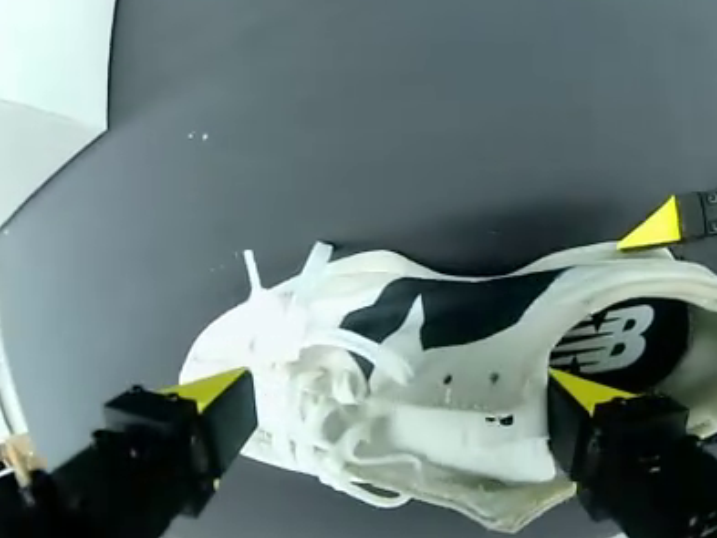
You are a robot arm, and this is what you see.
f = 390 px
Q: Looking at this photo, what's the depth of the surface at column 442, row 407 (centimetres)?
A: Approximately 11.5 cm
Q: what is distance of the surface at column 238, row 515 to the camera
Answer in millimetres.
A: Approximately 262 mm
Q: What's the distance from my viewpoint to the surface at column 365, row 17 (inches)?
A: Approximately 8.0 in
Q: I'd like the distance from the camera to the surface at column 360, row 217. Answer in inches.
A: Approximately 8.4 in
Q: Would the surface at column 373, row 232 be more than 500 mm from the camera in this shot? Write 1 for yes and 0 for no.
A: 0
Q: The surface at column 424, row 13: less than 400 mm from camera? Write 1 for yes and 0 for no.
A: 1
